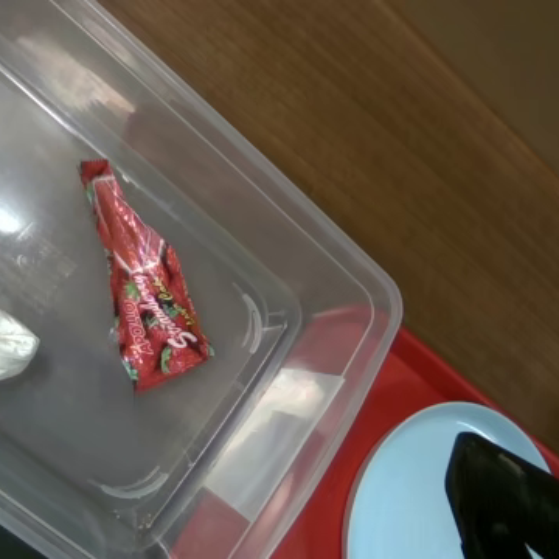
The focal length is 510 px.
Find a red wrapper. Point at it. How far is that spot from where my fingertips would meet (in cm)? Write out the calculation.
Where the fingertips would meet: pixel (203, 459), depth ~ 9.5 cm
Red wrapper: pixel (163, 342), depth ~ 29.6 cm
Forward = object depth - fingertip depth = 29.6 - 9.5 = 20.1 cm
Right of the fingertips ~ -2.5 cm
Down from the fingertips ~ 0.2 cm
Straight-line distance = sqrt(forward**2 + right**2 + down**2) = sqrt(20.1**2 + (-2.5)**2 + 0.2**2) = 20.3 cm
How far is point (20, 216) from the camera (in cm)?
29.4
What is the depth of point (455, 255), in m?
0.401
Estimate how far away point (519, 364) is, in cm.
40.4
